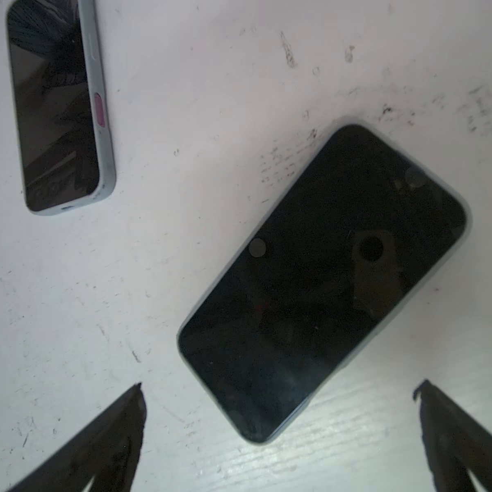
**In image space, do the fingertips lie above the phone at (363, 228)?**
no

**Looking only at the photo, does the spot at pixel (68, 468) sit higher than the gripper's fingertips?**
no

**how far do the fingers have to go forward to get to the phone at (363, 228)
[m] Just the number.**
0.06

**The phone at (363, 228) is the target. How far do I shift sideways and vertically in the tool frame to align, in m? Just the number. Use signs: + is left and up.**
-0.04, 0.04

